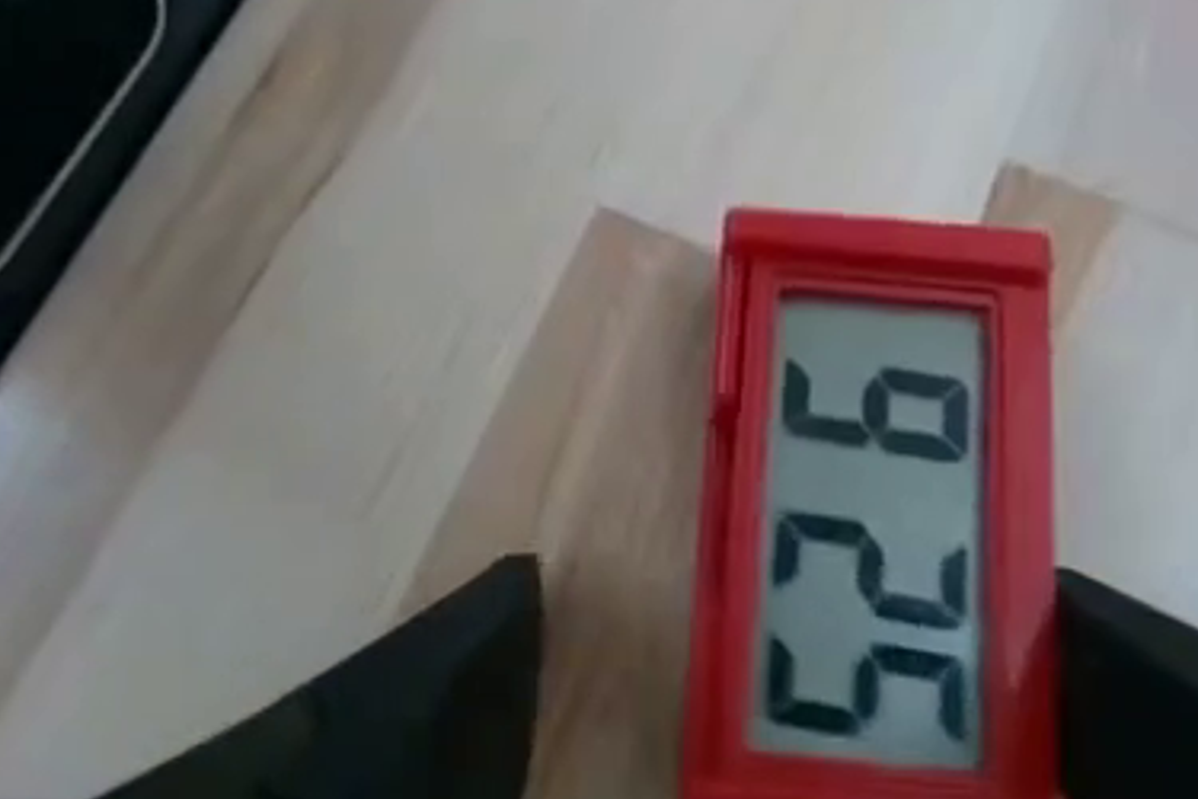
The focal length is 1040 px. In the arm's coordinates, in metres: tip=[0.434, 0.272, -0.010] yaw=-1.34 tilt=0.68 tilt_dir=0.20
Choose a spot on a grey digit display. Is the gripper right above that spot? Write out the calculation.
Grey digit display: at (870, 493)
Where the gripper would land: (793, 607)
Error right in the image ≈ 0.006 m
Error up in the image ≈ 0.010 m
Image right, in the arm's axes = (cos(yaw), sin(yaw)) = (cos(-1.34), sin(-1.34)) = (0.229, -0.973)
Image up, in the arm's axes = (-sin(yaw), cos(yaw)) = (0.973, 0.229)
Move = error right × image right + error up × image up = 0.006 × (0.229, -0.973) + 0.010 × (0.973, 0.229) = (0.011, -0.004) m
Target = tip + move = (0.434, 0.272) + (0.011, -0.004) = (0.445, 0.268) m
Distance to move = √(0.011² + (-0.004)²) = 0.012 m
Lined up (within 0.02 m)? 0.012 < 0.02, so yes
